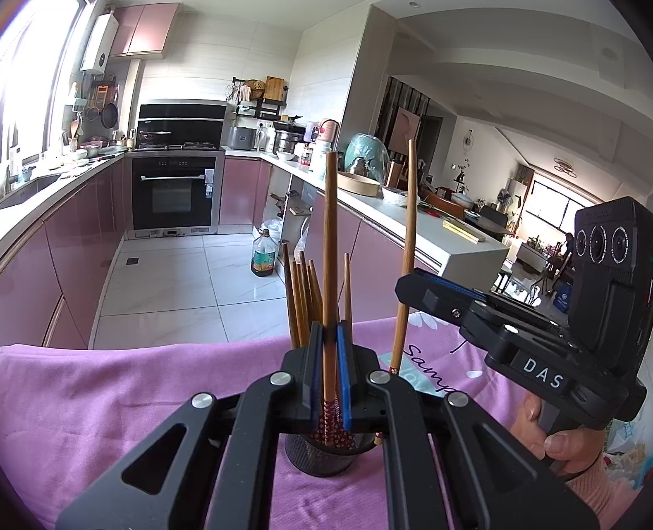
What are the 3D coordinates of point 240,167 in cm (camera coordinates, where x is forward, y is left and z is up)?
(200.8, 74.2, 84.1)

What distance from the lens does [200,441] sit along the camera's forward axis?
4.9 centimetres

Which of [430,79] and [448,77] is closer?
[448,77]

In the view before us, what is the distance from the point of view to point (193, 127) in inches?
74.85

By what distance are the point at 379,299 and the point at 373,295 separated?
35 mm

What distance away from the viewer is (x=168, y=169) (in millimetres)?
1685

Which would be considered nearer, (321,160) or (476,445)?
(476,445)

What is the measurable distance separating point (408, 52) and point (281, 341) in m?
3.055

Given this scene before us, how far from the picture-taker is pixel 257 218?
2262 mm

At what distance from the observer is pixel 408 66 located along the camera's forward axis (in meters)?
2.216

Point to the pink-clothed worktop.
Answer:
(119, 402)

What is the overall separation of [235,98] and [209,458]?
2.777 meters

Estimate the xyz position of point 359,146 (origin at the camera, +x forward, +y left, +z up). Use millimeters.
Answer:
(1511, -213, 769)

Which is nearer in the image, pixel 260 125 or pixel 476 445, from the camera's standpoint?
pixel 476 445

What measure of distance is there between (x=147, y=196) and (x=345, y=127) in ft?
5.527

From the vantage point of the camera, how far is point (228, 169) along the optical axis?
6.424 feet

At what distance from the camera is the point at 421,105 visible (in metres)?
3.186

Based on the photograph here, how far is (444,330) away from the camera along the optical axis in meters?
0.498
